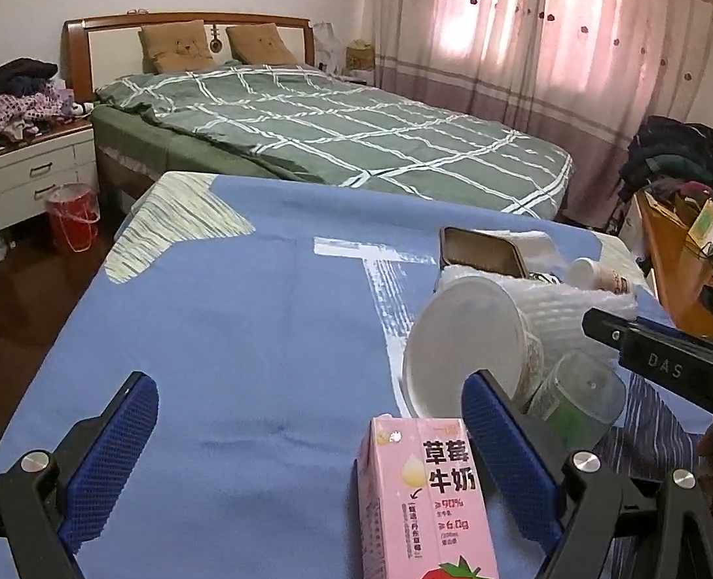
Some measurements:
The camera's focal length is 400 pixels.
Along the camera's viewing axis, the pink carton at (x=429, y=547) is 138mm out.
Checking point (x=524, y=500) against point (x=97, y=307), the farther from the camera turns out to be point (x=97, y=307).
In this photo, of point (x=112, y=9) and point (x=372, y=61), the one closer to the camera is point (x=112, y=9).
